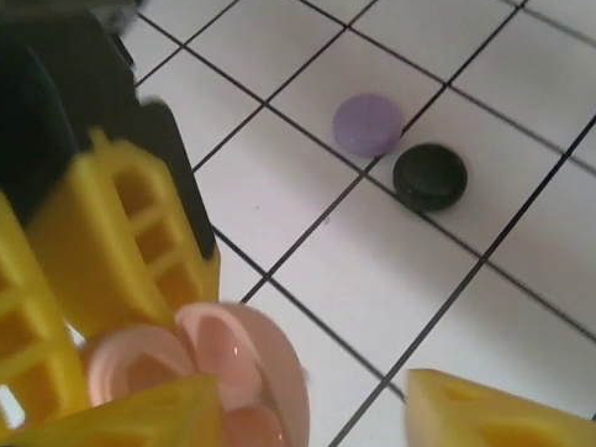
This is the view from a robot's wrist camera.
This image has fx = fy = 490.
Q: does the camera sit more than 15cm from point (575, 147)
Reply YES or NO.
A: YES.
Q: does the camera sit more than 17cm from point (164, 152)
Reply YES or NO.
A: NO.
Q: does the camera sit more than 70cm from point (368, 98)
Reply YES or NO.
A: NO.
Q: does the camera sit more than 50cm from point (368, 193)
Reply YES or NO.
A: NO.
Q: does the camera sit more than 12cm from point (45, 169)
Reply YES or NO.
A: NO.
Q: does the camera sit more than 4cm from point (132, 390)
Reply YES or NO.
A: YES.
